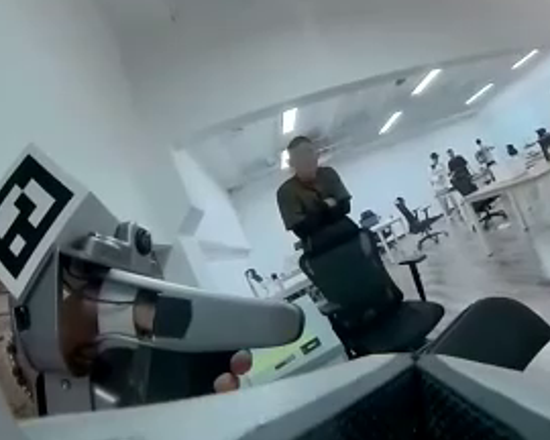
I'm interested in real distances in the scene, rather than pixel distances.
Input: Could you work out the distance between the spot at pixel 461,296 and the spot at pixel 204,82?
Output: 2.78 m or so.
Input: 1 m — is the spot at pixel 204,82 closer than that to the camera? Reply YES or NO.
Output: NO
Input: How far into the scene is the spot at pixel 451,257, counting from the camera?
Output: Its depth is about 3.63 m.
